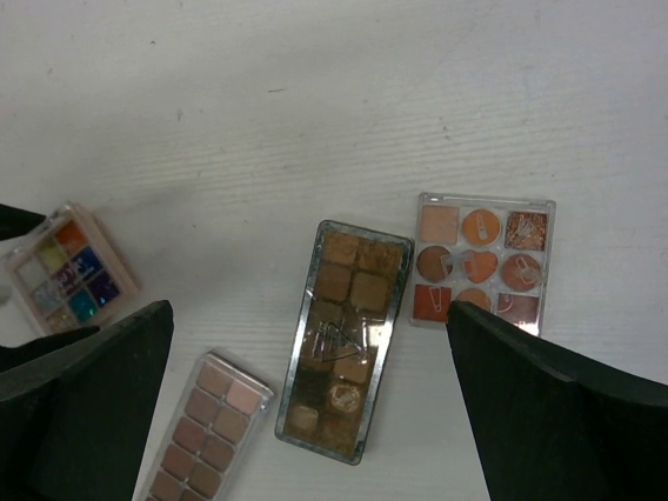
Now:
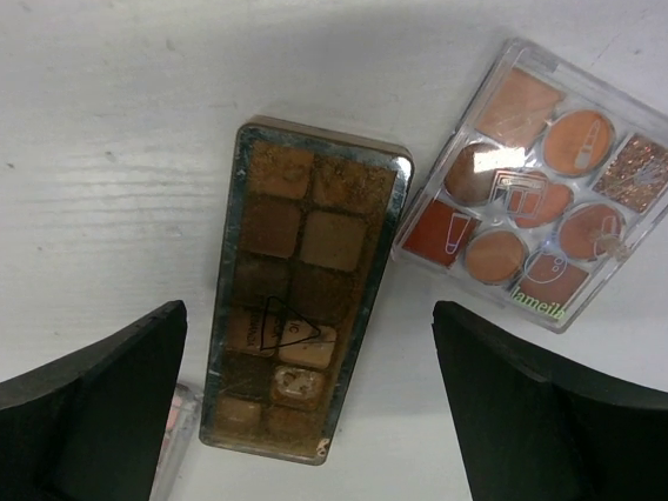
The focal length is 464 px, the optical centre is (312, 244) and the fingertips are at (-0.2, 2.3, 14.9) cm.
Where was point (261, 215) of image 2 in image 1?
[328, 273]
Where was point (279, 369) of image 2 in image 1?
[333, 384]
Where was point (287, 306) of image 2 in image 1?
[339, 331]
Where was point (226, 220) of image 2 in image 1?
[308, 272]
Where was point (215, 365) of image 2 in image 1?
[292, 371]
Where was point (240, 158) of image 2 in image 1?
[319, 238]
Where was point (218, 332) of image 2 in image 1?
[296, 347]
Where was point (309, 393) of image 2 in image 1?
[352, 407]
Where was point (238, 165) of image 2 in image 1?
[318, 241]
